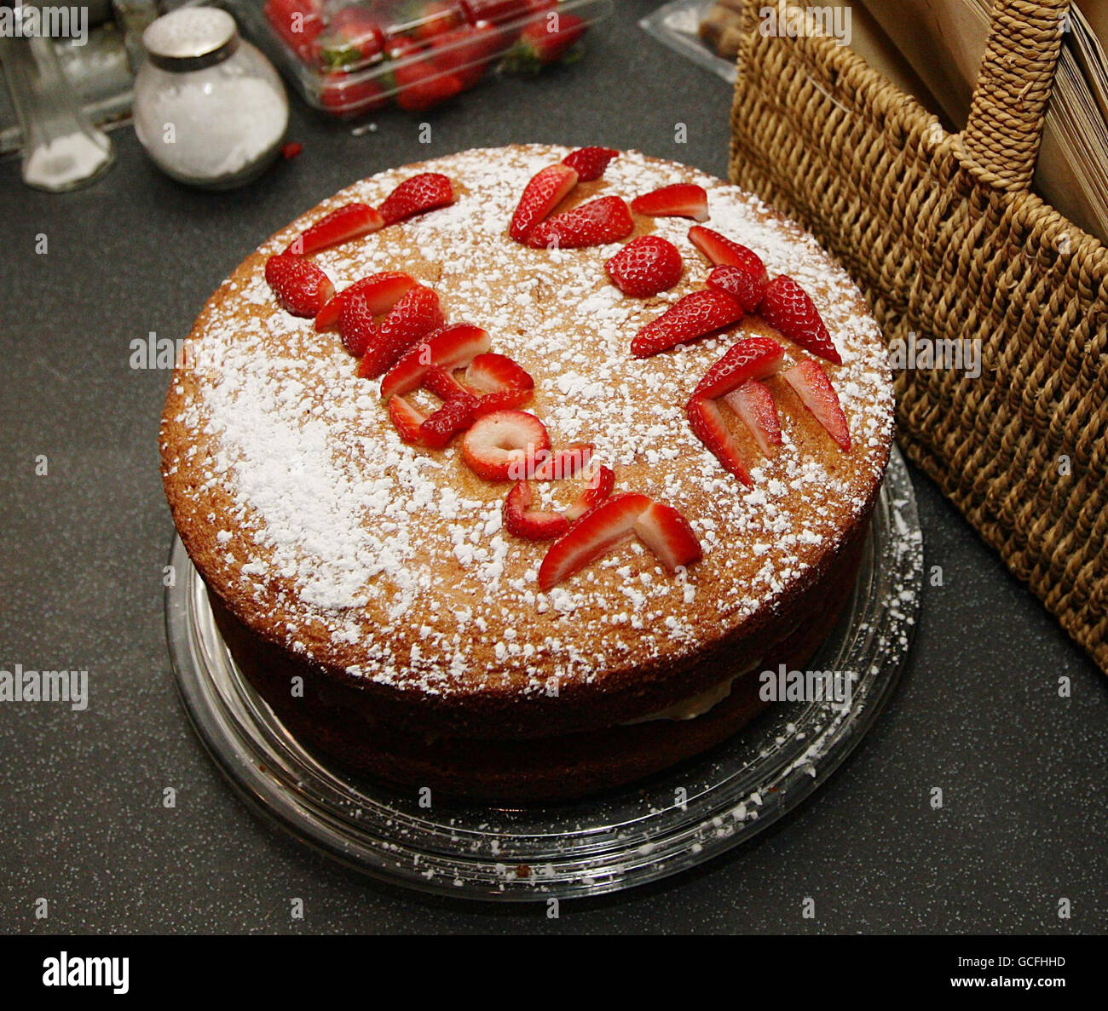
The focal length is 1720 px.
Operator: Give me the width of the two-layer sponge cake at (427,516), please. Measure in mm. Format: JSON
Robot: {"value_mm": 248}
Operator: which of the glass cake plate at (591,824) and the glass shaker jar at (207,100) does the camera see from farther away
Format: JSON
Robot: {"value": "glass shaker jar"}
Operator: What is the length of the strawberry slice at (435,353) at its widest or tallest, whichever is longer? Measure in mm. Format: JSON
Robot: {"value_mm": 41}
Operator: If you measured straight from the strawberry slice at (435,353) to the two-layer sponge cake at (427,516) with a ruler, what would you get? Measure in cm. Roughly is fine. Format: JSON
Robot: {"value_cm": 6}
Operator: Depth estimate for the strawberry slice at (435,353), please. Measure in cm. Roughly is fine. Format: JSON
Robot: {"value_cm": 61}
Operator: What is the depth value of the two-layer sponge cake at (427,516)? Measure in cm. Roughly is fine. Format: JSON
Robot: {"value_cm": 58}
